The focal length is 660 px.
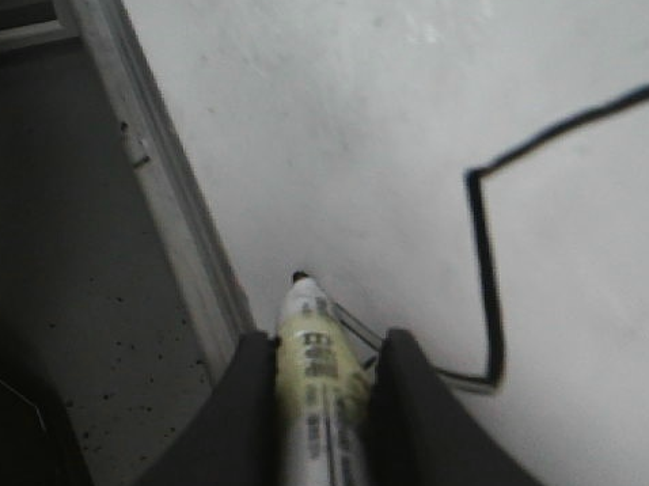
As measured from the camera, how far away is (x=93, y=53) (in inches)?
8.87

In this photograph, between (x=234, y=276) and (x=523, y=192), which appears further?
(x=234, y=276)

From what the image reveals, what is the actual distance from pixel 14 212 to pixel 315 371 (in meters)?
0.989

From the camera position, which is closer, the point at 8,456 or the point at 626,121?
the point at 626,121

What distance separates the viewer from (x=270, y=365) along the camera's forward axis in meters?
0.102

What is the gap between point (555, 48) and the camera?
0.154m

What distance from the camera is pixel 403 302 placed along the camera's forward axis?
173 millimetres

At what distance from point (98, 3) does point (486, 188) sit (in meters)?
0.152

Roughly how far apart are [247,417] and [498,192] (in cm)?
9.7

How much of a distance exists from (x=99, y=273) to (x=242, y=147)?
2.713ft

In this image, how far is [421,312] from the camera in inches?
6.69

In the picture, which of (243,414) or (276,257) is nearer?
(243,414)

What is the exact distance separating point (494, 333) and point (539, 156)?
0.142 ft

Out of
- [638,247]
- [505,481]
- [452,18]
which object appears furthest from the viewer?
[452,18]

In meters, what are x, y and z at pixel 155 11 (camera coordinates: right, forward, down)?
(-0.056, 0.218, -0.076)

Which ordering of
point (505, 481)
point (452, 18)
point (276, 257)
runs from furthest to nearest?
point (276, 257), point (452, 18), point (505, 481)

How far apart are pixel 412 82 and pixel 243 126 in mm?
55

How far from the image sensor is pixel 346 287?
0.593 feet

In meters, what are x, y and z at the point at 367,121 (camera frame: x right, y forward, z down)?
(0.012, 0.178, -0.033)

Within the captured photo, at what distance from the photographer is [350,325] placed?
0.180 m

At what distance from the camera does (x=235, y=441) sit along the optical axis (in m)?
0.082

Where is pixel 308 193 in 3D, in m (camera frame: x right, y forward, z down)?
(-0.004, 0.187, -0.014)

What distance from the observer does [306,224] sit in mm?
187
